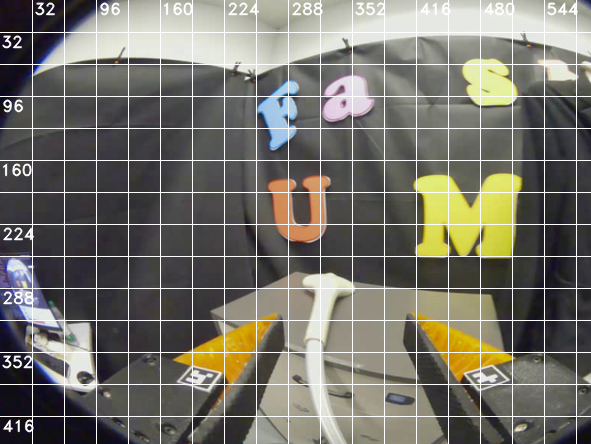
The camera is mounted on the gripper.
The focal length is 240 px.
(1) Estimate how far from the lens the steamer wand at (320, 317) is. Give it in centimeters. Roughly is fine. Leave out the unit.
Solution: 36
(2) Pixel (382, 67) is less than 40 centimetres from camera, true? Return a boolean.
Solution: False
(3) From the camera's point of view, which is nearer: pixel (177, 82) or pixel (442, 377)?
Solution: pixel (442, 377)
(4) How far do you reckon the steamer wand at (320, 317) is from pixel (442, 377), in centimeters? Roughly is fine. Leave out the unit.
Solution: 31
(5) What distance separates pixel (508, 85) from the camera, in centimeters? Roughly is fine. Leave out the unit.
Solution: 45
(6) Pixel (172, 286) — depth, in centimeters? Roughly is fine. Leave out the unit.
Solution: 86
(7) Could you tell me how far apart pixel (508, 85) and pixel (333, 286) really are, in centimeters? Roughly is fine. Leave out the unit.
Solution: 94
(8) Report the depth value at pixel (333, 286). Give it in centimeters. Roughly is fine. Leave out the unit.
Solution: 47
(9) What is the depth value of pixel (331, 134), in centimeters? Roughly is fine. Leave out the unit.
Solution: 87
